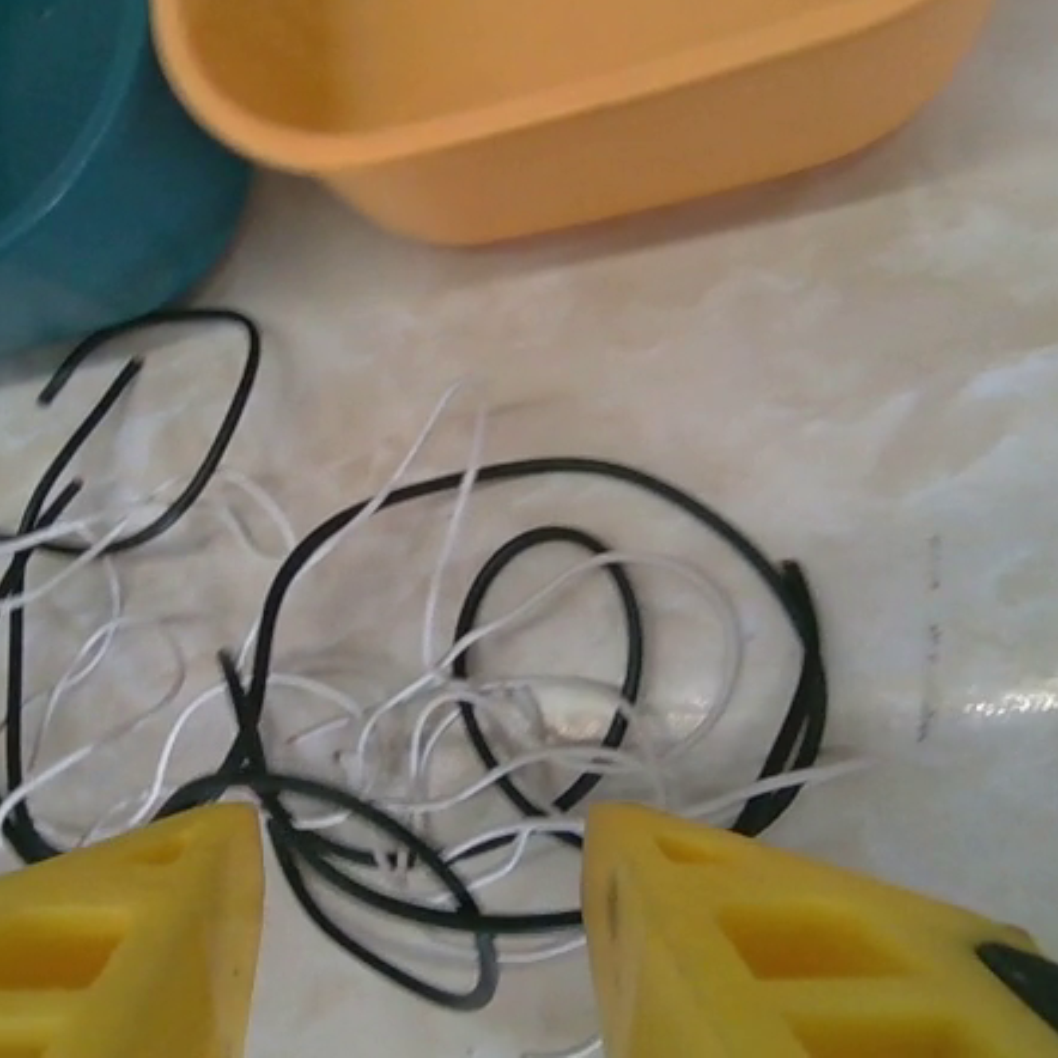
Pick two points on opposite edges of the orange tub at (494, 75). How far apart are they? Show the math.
Real size: about 14.2 cm
Edges: (173, 76), (949, 76)
Size in pixels = 949 - 173 = 776 px
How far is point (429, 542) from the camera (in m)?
0.21
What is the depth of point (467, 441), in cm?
21.3
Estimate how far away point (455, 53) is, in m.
0.23
